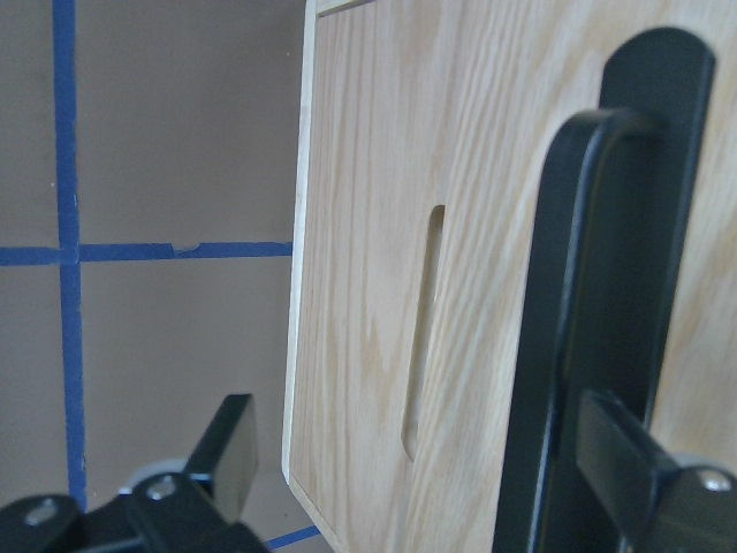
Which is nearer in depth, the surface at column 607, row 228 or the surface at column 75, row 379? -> surface at column 607, row 228
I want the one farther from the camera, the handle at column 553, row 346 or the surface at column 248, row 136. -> surface at column 248, row 136
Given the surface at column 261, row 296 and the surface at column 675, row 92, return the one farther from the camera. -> surface at column 261, row 296
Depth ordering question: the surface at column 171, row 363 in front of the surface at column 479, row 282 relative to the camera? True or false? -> false
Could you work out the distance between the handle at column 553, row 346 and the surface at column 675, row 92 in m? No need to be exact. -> 0.07
